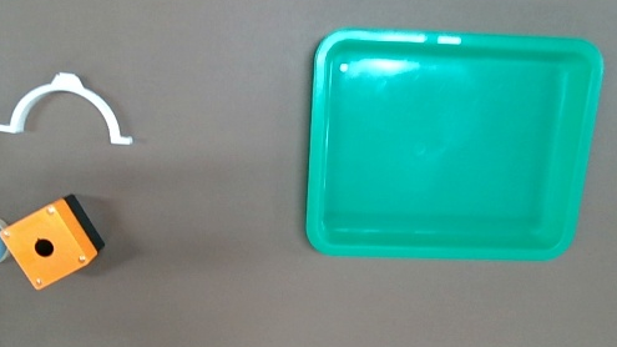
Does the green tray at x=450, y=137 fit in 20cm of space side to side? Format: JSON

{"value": false}

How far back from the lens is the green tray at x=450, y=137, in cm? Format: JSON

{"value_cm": 58.5}

